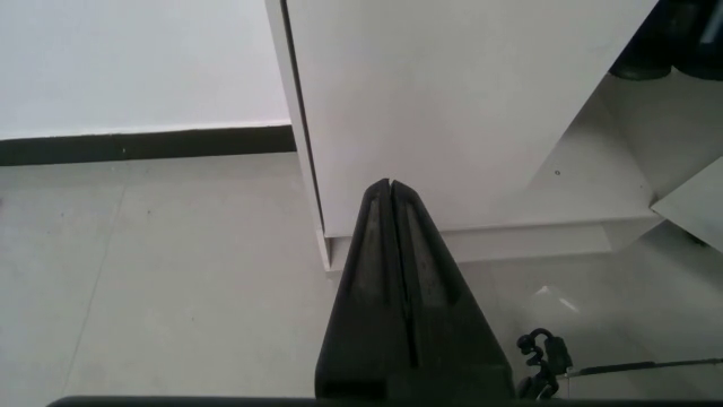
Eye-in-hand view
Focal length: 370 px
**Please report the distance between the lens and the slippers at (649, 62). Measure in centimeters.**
It's roughly 33.0 centimeters from the lens.

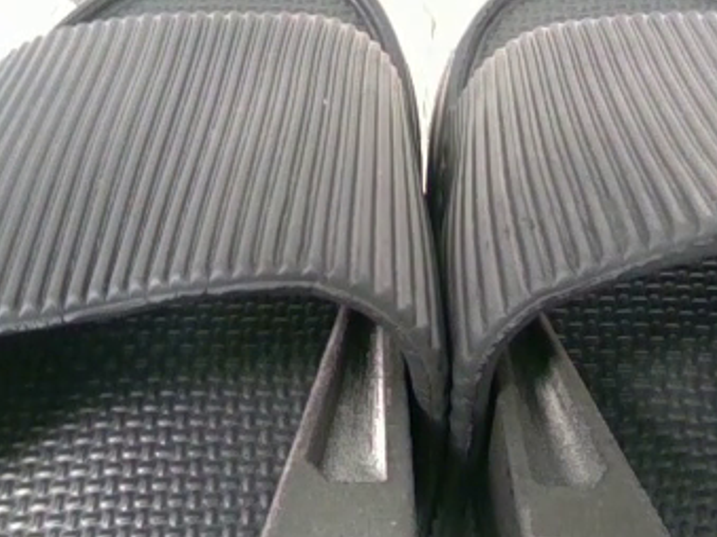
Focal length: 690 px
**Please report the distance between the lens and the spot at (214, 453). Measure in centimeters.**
It's roughly 10.1 centimeters from the lens.

